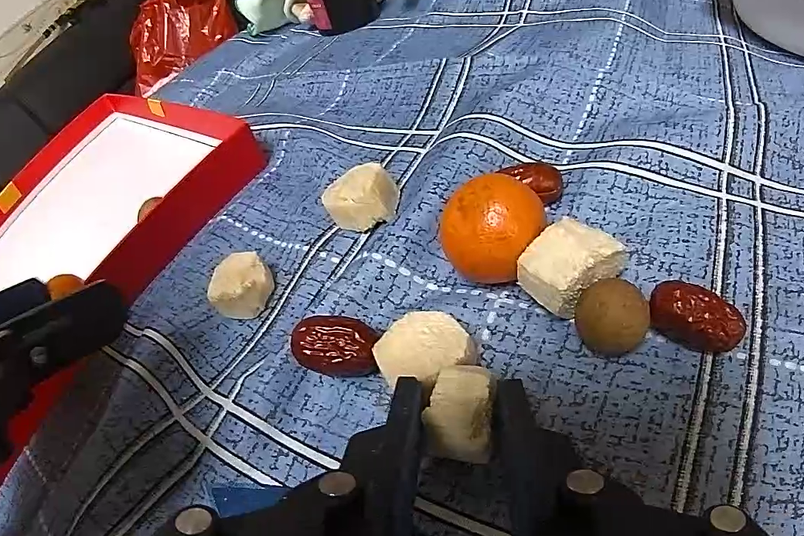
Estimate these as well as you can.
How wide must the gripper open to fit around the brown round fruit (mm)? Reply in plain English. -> Probably around 22 millimetres.
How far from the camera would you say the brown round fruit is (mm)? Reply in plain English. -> Looks like 125 millimetres.
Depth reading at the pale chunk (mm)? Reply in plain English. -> About 111 millimetres.
